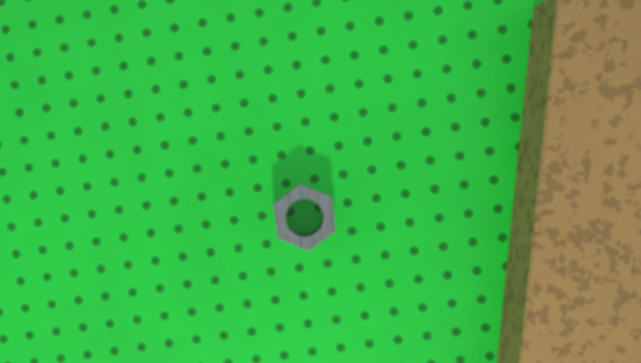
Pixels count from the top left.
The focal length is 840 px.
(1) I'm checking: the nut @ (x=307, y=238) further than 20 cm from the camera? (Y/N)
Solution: Y
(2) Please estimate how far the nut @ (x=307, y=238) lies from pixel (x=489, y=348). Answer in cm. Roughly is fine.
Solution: 7 cm
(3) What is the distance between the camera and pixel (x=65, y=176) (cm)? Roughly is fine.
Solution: 28 cm
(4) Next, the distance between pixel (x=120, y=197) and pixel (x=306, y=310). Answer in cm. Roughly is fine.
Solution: 7 cm
